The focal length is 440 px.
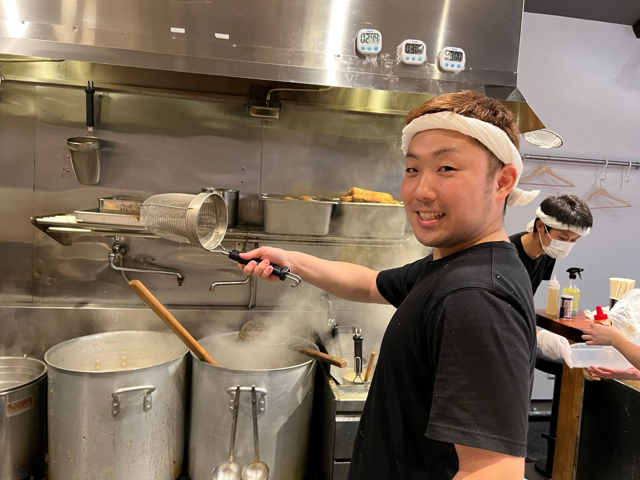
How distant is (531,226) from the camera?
2.54 meters

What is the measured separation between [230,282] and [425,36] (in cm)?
151

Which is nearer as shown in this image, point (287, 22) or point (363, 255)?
point (287, 22)

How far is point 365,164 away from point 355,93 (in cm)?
38

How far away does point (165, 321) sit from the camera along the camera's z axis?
1822mm

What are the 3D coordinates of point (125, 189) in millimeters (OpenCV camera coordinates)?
(-999, -258, 2283)

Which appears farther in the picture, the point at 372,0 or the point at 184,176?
the point at 184,176

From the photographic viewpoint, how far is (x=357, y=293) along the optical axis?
55.2 inches

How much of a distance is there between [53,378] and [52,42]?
1.27 meters

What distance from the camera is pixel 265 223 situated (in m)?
2.12

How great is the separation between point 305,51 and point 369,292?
1.12m

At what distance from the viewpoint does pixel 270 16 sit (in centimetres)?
186

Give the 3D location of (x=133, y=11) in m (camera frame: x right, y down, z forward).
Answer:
(-0.73, -0.90, 1.75)

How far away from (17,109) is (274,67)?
135 centimetres

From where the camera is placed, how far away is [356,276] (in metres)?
1.39

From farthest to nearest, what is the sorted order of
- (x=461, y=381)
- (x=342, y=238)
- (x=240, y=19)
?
(x=342, y=238) > (x=240, y=19) > (x=461, y=381)

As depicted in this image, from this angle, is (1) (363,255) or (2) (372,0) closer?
(2) (372,0)

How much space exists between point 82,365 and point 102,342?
0.13 metres

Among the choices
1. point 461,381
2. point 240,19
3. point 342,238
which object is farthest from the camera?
point 342,238

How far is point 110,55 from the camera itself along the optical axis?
165 cm

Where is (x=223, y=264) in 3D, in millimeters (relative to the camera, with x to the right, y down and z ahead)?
(-514, 130, 2381)

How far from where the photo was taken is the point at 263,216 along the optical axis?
2.27 m

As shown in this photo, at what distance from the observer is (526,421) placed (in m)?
0.67
